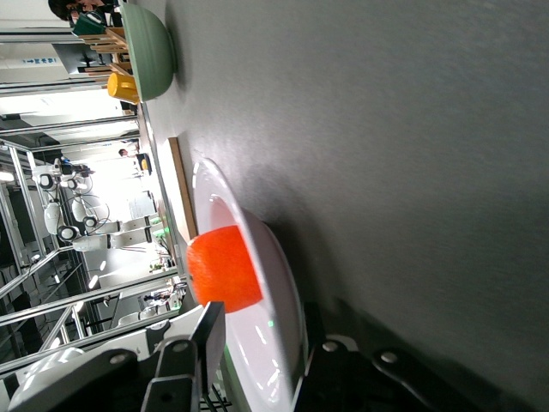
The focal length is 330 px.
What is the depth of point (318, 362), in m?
0.109
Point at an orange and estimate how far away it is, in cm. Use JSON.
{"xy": [223, 270], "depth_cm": 23.4}
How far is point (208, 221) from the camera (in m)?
0.311
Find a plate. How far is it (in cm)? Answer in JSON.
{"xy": [286, 296], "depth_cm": 16.4}
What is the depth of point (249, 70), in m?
0.219
